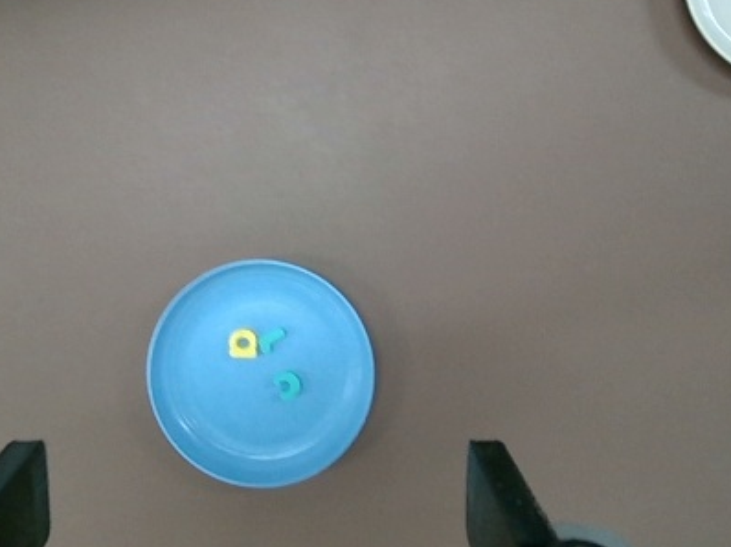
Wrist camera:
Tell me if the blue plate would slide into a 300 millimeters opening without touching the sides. yes
